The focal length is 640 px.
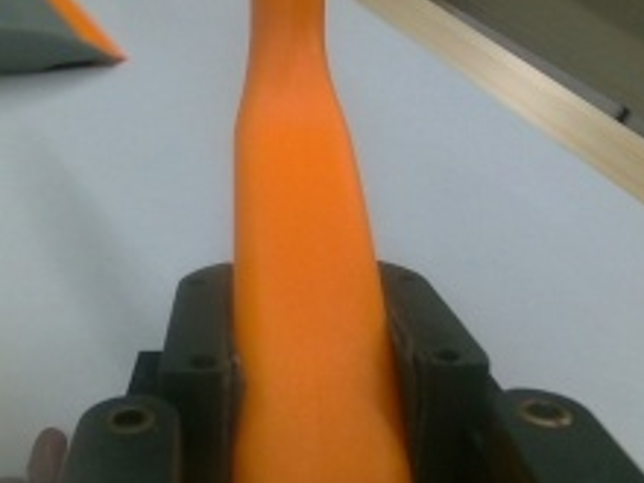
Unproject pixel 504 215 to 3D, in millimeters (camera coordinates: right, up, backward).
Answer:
(74, 10, -274)

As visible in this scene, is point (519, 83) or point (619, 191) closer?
point (619, 191)

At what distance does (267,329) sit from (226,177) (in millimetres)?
171

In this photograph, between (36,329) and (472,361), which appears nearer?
(472,361)

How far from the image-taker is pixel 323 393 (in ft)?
0.262

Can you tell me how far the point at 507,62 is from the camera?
426mm

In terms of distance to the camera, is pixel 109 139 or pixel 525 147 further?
pixel 525 147

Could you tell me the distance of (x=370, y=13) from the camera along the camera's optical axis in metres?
0.390

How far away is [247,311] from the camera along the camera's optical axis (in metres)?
0.087

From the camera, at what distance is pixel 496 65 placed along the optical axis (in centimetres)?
41.9

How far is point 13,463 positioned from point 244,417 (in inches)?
3.94

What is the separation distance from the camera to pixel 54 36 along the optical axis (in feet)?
0.861

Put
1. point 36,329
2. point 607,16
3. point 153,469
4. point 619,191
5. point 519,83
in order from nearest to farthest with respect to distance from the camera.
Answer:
point 153,469, point 36,329, point 619,191, point 519,83, point 607,16

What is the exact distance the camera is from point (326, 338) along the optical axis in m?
0.084

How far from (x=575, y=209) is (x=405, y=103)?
0.092 m

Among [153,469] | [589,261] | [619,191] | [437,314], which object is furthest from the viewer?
[619,191]

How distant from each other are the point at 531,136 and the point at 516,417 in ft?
0.906

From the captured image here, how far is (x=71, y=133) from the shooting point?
246 millimetres

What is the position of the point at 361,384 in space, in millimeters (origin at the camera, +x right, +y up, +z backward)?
(5, -18, -81)

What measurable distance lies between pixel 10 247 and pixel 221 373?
0.151m

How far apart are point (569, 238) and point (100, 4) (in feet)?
0.832

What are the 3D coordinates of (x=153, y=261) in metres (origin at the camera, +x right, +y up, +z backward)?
(-0.056, -0.007, -0.207)

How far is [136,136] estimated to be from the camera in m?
0.255
